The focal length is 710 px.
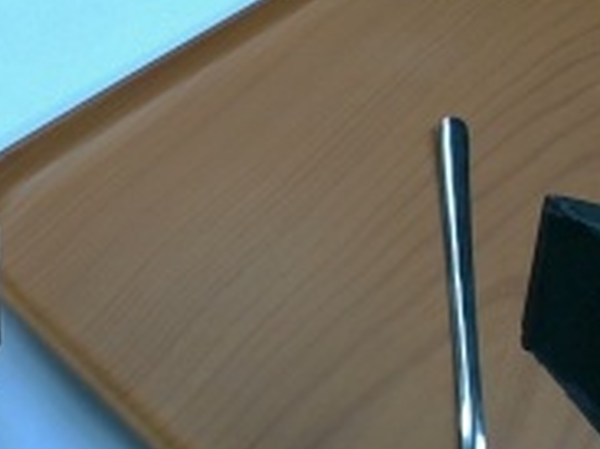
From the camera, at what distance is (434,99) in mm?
278

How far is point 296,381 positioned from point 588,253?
11.3 centimetres

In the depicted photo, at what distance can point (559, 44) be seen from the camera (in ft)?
1.04

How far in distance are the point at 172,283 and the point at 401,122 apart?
0.364 ft

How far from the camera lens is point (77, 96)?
254mm

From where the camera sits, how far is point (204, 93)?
10.24 inches

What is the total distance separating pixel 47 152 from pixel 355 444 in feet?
0.43

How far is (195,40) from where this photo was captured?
26.4 cm

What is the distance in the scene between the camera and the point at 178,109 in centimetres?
25.3

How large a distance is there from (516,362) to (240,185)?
3.82 inches

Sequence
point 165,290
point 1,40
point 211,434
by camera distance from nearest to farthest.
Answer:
point 211,434 → point 165,290 → point 1,40

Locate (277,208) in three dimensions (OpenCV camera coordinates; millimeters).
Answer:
(-8, -5, 230)

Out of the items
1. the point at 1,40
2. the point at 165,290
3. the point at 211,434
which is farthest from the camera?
the point at 1,40

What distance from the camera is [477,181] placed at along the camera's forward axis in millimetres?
252

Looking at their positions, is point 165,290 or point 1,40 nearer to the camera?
point 165,290

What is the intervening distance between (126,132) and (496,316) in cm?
13.2

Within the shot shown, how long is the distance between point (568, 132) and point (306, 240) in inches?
4.63

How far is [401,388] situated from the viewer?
0.20 metres

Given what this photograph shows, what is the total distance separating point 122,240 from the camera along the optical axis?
21.1cm

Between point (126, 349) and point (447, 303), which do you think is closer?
point (126, 349)

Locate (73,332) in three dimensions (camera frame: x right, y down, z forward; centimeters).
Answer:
(-6.2, 2.9, 18.8)

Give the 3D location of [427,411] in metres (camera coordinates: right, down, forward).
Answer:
(0.032, 0.048, 0.193)

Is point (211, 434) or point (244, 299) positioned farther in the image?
point (244, 299)
